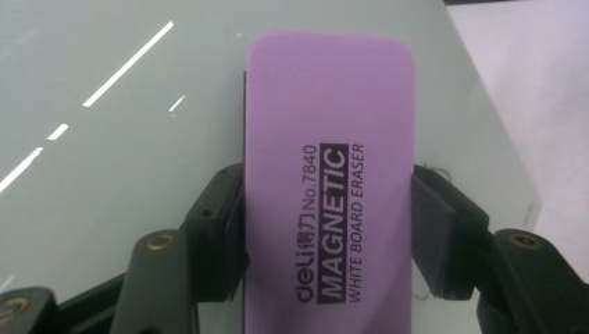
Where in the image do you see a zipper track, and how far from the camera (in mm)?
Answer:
I don't see the zipper track anywhere in the frame.
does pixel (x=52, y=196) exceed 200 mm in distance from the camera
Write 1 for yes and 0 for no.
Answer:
0
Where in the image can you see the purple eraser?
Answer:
(x=327, y=173)
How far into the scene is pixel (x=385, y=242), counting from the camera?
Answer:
86 mm
